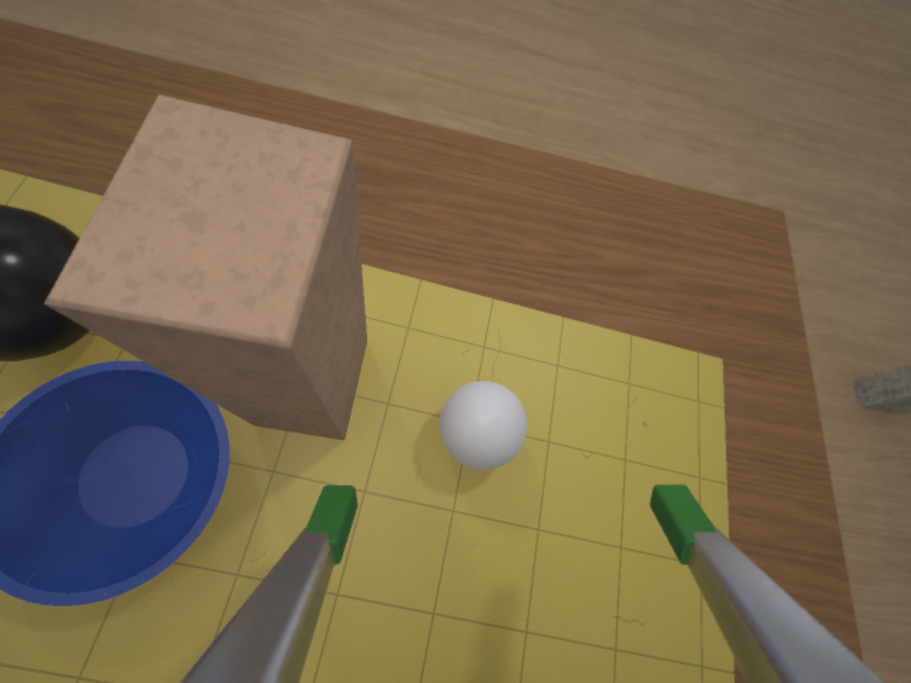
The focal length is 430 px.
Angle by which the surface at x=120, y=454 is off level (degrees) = 0
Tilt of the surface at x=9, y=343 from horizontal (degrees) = 78
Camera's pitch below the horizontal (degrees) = 68
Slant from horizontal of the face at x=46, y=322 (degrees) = 76
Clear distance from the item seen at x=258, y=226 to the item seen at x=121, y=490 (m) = 0.005
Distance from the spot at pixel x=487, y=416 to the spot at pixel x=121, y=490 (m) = 0.143
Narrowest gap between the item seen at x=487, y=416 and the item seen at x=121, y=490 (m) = 0.079
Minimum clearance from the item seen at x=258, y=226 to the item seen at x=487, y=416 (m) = 0.038
